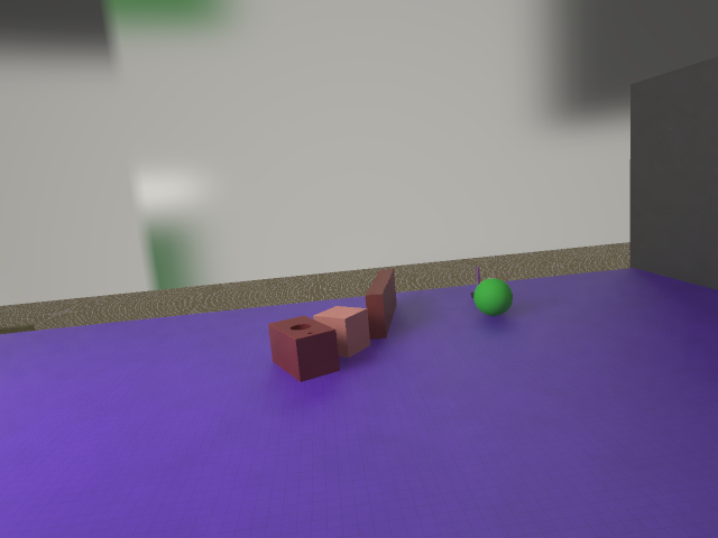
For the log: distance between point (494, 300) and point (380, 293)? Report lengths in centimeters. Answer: 20
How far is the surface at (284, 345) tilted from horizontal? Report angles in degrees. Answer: 90
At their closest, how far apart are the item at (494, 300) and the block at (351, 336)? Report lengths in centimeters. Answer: 22
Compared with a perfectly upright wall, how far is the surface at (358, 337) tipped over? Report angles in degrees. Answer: 0
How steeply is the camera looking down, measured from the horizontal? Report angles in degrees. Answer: 10
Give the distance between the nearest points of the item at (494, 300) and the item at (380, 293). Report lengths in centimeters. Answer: 15
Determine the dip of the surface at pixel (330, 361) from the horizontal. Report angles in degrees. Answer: 90
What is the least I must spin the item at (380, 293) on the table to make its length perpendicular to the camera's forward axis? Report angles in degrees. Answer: 81
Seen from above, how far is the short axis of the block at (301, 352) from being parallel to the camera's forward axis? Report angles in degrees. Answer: 60
